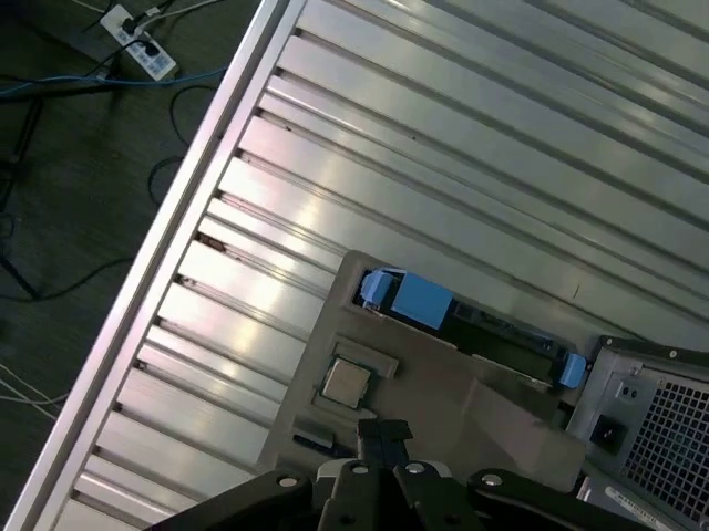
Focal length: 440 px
I want to know how far point 574,129 is from point 464,383. [centimeters] Number only. 24.5
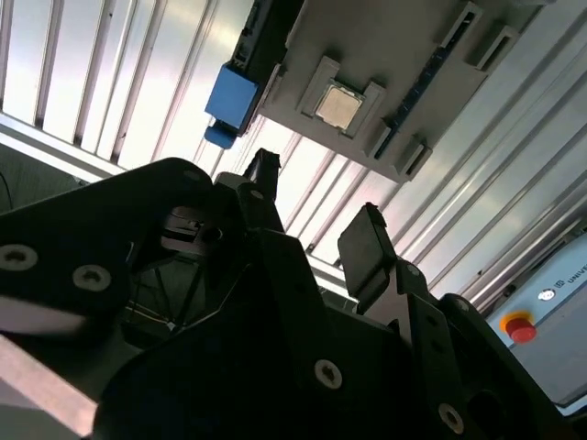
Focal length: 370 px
I want to know how far point 20,243 is from point 431,243. [centimeters] Number only. 42.0
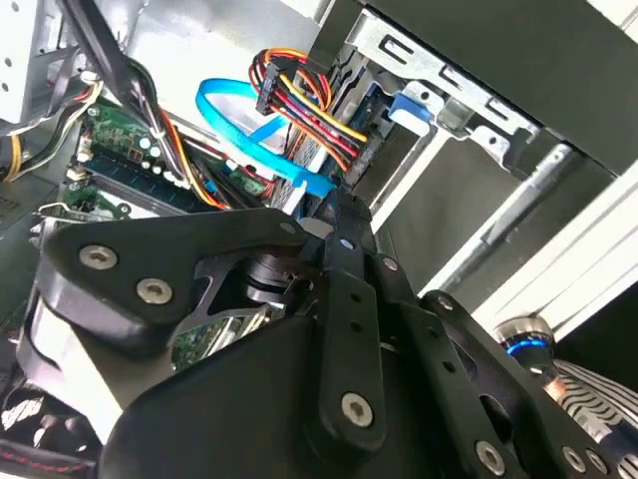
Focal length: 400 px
I want to know how far point 476,35 is from point 511,259. [centimeters] Number only. 9.8
